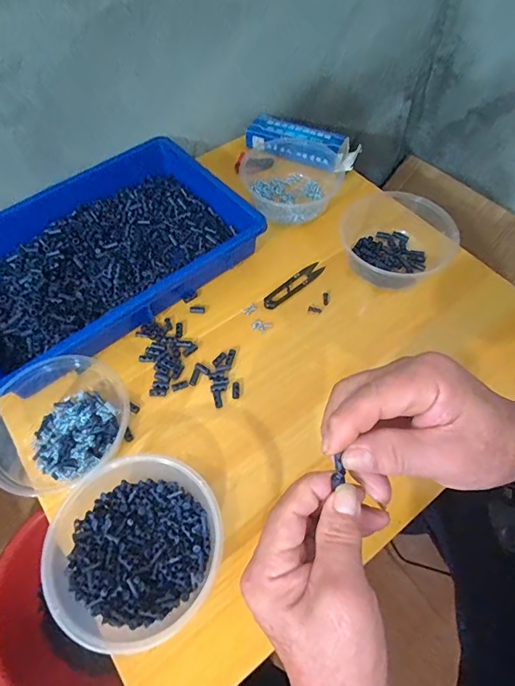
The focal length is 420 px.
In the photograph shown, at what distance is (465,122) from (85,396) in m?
0.884

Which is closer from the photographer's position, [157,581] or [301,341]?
[157,581]

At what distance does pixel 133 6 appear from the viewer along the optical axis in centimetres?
49.6

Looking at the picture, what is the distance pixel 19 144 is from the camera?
20.04 inches

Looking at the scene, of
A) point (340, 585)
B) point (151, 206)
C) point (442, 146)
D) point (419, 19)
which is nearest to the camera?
point (340, 585)

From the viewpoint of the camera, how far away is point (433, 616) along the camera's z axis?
782 mm

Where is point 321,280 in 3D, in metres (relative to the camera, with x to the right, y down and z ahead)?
(0.083, -0.081, 0.544)

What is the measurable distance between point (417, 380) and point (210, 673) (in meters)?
0.309

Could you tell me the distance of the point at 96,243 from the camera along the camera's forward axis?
1.825 ft

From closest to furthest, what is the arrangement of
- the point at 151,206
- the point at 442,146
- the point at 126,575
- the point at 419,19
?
1. the point at 126,575
2. the point at 151,206
3. the point at 419,19
4. the point at 442,146

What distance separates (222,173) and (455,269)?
388 mm

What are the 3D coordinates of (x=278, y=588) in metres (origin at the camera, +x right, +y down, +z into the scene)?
(0.011, 0.128, 0.217)

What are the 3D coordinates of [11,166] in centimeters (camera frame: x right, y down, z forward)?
(-30.5, -21.9, 51.9)

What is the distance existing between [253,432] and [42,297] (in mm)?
296

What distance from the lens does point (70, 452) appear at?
427 mm

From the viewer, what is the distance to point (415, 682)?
72.4 centimetres

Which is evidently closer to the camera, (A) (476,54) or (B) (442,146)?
(A) (476,54)

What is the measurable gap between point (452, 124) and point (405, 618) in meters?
0.988

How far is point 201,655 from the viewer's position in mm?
352

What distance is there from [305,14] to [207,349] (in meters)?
0.610

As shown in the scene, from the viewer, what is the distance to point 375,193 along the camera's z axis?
1.977ft

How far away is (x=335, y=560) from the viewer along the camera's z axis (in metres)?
0.221
